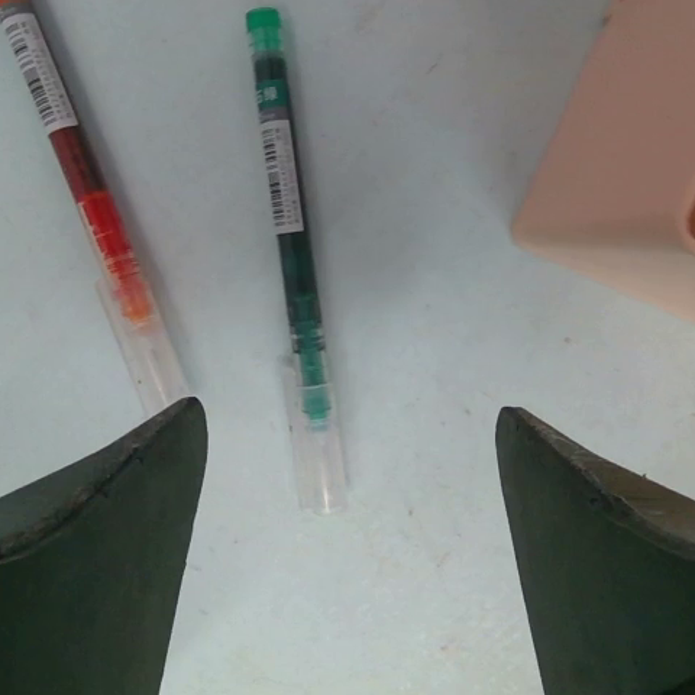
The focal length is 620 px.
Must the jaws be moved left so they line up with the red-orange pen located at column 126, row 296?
yes
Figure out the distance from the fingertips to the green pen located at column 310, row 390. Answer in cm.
Distance is 3.4 centimeters.
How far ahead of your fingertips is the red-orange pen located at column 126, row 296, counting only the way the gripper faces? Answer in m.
0.040 meters in the pointing direction.
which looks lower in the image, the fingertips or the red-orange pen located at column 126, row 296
In the image, the fingertips appear lower than the red-orange pen located at column 126, row 296.
